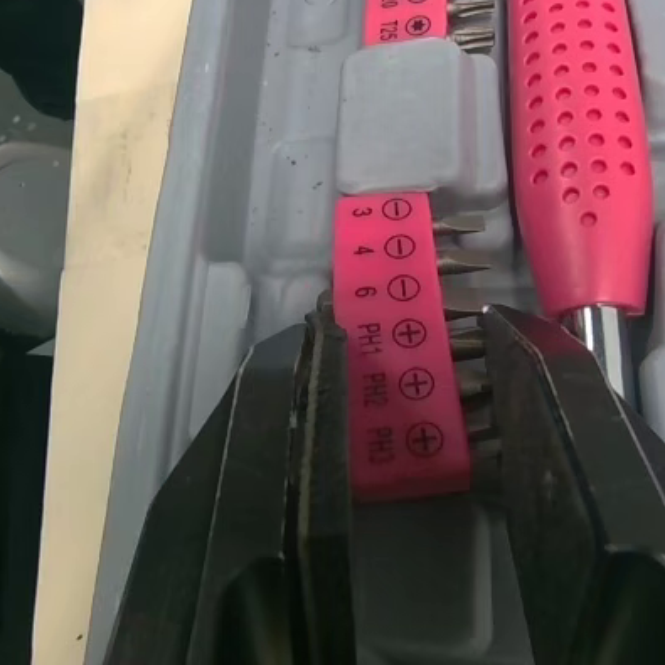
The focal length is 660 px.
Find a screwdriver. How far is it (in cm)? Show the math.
Pixel: (581, 152)
Edges: (511, 133), (644, 124)
Size in the image = sqrt((644 - 511)^2 + (133 - 124)^2) = 133 px
Actual size ≈ 2.1 cm
Distance = focal length * actual size / size in the image = 660 * 2.1 / 133 = 10.4 cm
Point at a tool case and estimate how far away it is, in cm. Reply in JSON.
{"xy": [270, 108], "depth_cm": 13.8}
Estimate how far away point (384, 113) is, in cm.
11.6
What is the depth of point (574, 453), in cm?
6.3
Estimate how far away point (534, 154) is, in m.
0.111
